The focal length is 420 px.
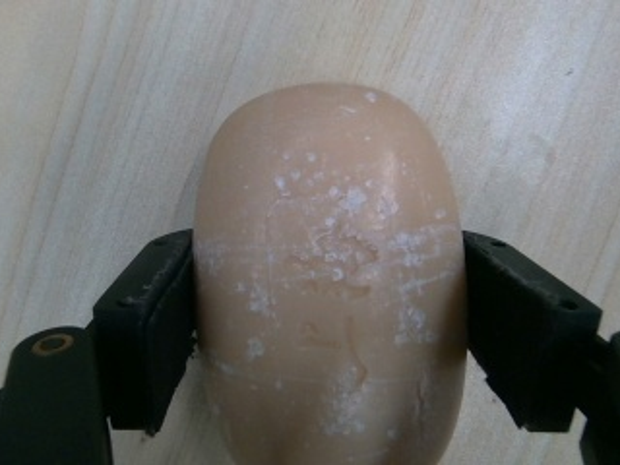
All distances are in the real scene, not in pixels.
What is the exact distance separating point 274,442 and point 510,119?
94 mm

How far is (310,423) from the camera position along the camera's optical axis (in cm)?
7.0

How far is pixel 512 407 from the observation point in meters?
0.075

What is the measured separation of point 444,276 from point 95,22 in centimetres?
10.4

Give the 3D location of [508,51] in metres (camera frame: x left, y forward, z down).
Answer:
(-0.050, 0.108, -0.046)

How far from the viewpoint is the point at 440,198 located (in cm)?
8.0

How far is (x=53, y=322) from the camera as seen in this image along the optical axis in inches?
4.14

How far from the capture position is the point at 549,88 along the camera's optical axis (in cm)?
10.9

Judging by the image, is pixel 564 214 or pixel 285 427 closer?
pixel 285 427

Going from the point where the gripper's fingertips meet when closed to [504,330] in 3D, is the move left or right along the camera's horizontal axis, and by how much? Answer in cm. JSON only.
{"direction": "right", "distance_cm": 3.1}

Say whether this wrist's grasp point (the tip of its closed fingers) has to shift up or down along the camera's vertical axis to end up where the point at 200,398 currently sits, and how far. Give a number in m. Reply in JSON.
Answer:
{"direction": "down", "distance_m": 0.036}

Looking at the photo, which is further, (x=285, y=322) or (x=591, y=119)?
(x=591, y=119)

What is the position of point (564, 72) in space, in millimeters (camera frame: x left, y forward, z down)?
(-64, 109, -40)

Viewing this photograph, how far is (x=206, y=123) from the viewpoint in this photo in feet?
0.345

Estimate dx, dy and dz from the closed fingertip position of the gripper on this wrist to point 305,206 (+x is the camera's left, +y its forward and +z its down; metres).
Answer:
(0.005, -0.041, -0.011)

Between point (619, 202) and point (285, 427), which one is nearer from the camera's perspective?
point (285, 427)

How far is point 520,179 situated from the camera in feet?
0.358

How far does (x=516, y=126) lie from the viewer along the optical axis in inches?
4.28

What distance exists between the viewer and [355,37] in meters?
0.106

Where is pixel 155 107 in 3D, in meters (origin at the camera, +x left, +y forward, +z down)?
(0.039, 0.105, -0.032)

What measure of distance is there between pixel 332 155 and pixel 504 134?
5.8 cm

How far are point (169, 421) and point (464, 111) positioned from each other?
0.360 feet

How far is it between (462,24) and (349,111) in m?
0.053

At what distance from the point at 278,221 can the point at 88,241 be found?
6.1 centimetres

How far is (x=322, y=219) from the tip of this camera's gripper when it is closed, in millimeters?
42
